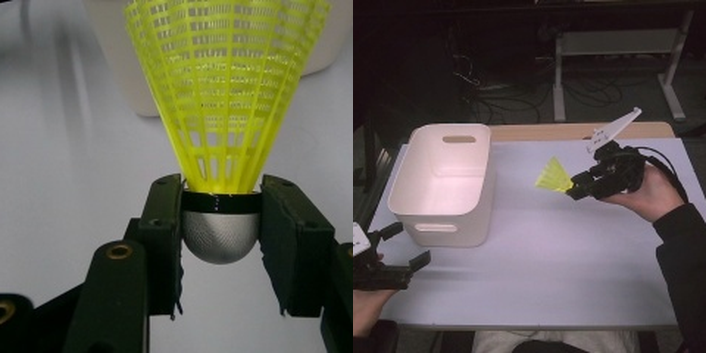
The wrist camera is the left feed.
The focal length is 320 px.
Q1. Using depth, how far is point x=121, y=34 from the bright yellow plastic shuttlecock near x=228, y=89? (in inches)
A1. about 7.8 inches

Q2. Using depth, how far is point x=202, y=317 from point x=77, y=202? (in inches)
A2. about 6.2 inches

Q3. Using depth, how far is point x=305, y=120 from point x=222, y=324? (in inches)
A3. about 8.6 inches

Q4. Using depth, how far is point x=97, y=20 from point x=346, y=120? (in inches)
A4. about 10.2 inches

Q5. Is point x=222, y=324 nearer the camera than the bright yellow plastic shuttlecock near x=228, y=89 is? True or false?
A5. false

